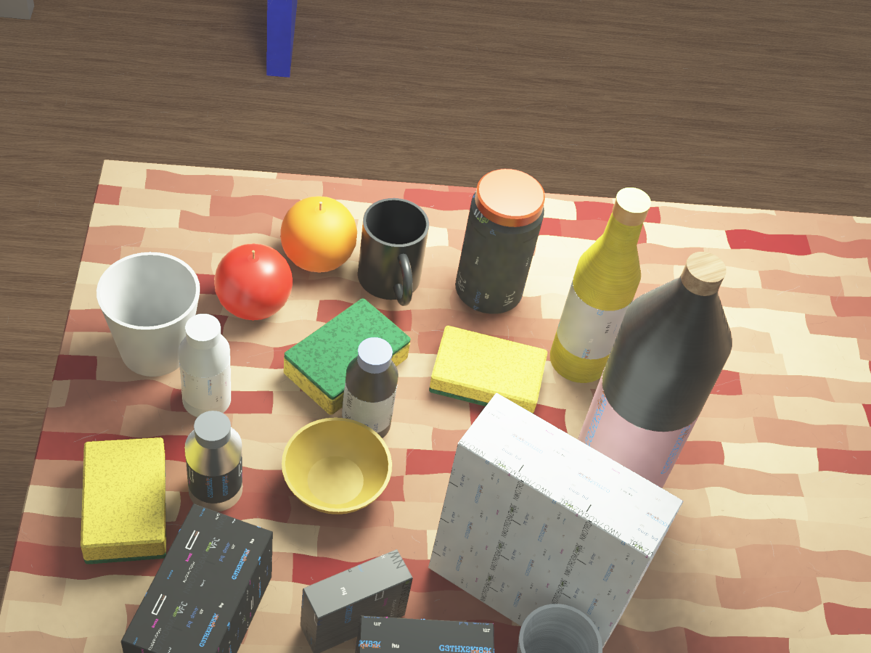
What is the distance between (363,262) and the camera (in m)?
1.233

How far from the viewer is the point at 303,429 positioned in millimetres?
1104

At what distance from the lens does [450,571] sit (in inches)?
41.33

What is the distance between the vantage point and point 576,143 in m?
2.364

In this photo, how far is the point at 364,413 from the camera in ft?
3.624

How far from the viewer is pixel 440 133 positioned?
2336mm

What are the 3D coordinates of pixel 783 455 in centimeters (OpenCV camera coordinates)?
(34.0, 12.6, 118.9)

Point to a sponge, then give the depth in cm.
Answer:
(335, 350), 116.5 cm

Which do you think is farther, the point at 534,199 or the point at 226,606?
the point at 534,199

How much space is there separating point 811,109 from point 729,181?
312mm

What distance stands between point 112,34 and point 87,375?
1.433m

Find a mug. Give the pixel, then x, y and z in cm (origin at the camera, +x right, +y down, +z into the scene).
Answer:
[392, 261], at (-4.3, -6.5, 120.7)

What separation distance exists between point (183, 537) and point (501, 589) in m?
0.267

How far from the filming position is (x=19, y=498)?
69.07 inches

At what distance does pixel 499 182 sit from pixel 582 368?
200mm

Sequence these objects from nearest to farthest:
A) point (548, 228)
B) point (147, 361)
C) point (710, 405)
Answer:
1. point (147, 361)
2. point (710, 405)
3. point (548, 228)

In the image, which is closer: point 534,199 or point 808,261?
point 534,199

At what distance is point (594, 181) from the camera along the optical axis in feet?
7.553

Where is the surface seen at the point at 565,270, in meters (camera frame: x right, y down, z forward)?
(0.139, -0.060, 1.306)
